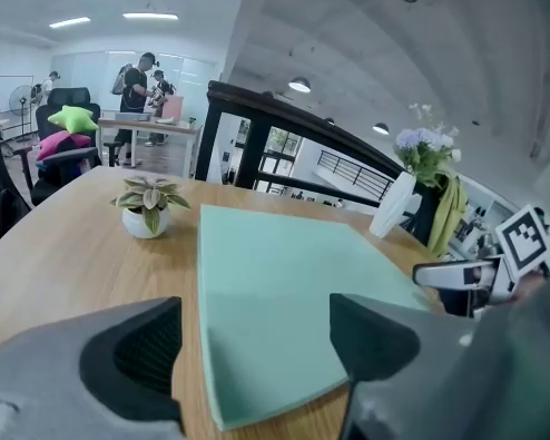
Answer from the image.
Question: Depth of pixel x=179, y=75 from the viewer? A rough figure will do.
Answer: Depth: 117 inches.

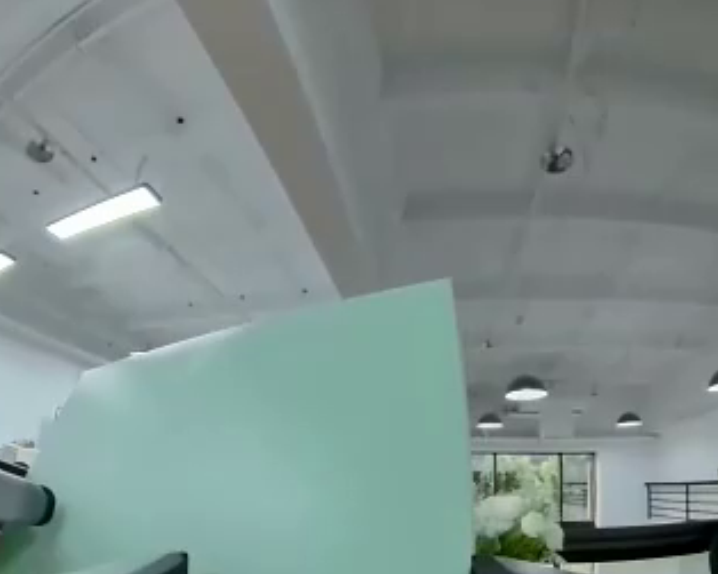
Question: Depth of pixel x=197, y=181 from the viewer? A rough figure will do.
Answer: Depth: 127 inches.

